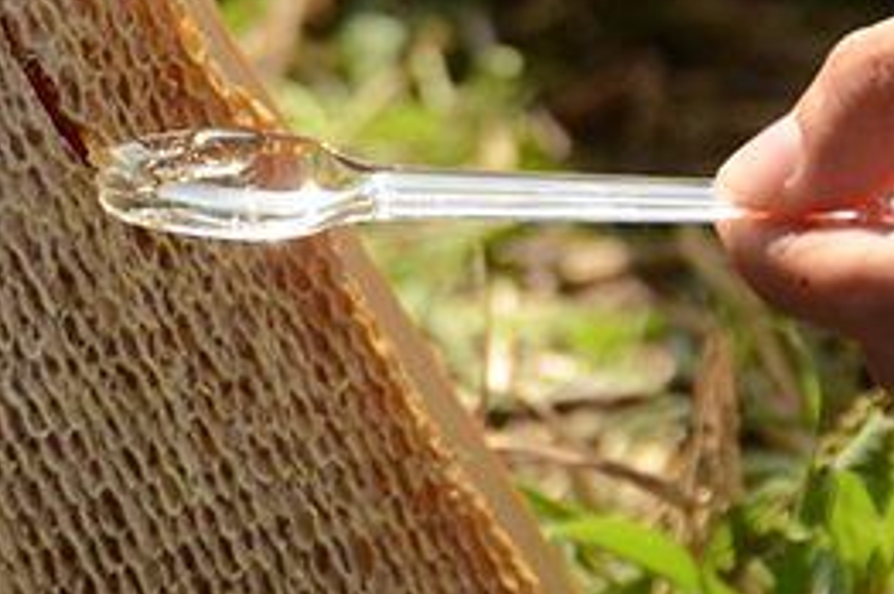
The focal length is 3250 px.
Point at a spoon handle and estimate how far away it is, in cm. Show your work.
Pixel: (540, 196)
Endpoints: (370, 189), (742, 209)
Apparent span = √((742 - 370)² + (209 - 189)²) = 373 px
True span ≈ 5.6 cm
Depth = focal length × true span / apparent span = 3250 × 5.6 / 373 = 48.8 cm
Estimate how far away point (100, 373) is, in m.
0.475
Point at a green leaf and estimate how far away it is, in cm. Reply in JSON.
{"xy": [673, 571], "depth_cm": 61.8}
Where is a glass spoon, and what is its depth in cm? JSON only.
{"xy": [373, 192], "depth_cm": 48.6}
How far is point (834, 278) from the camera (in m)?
0.499
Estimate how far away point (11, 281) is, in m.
0.465
